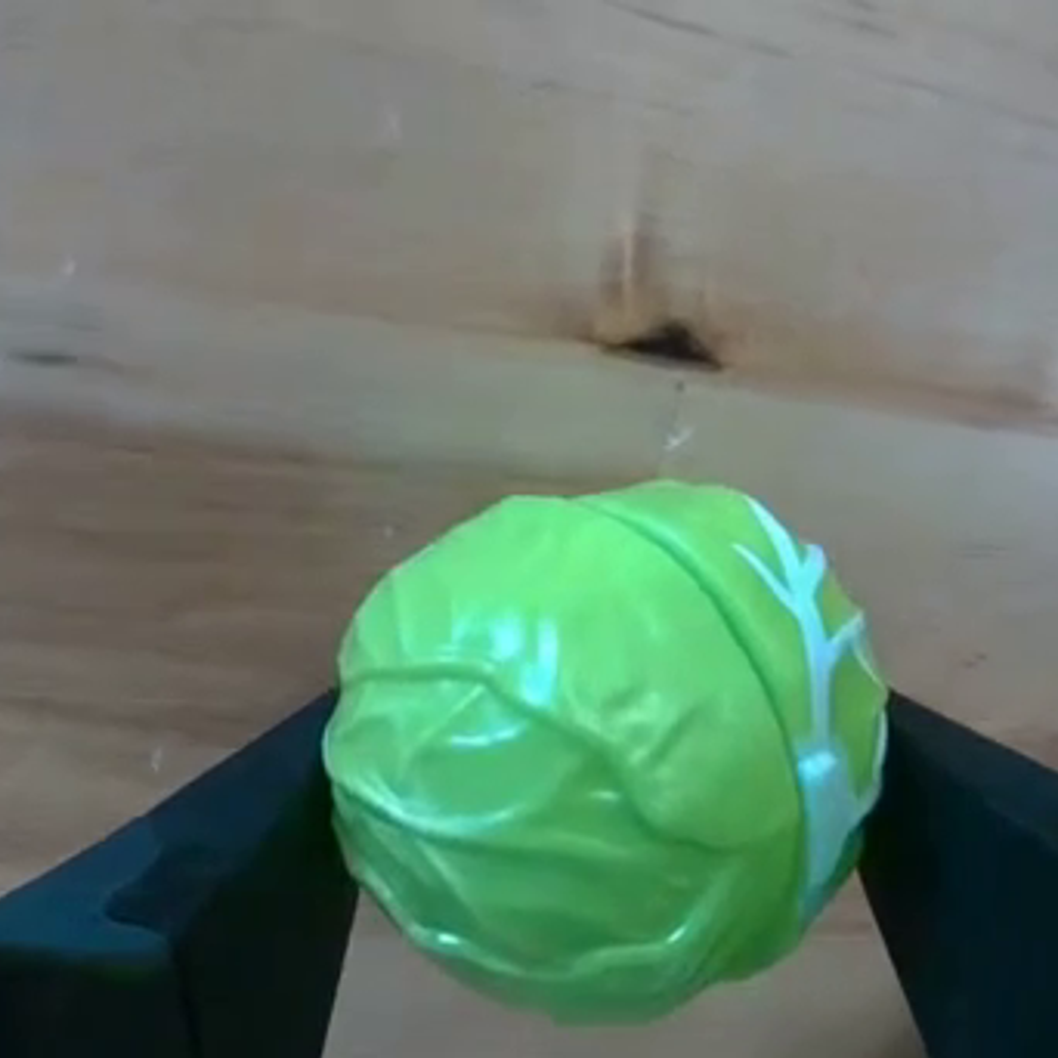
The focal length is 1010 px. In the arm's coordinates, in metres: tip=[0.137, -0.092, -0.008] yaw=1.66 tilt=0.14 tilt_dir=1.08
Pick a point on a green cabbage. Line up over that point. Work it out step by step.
Green cabbage: pixel (592, 753)
Spot straight below the gripper: (612, 733)
Gap right in the image ≈ -0.008 m
Gap up in the image ≈ 0.018 m
Image right, in the arm's axes = (cos(yaw), sin(yaw)) = (cos(1.66), sin(1.66)) = (-0.089, 0.996)
Image up, in the arm's axes = (-sin(yaw), cos(yaw)) = (-0.996, -0.089)
Move = gap right × image right + gap up × image up = -0.008 × (-0.089, 0.996) + 0.018 × (-0.996, -0.089) = (-0.017, -0.010) m
New position = tip + move = (0.137, -0.092) + (-0.017, -0.010) = (0.120, -0.102) m
Length of the move = √((-0.017)² + (-0.010)²) = 0.01972 m
Lined up already (within 0.02 m)? 0.01972 < 0.02, so yes
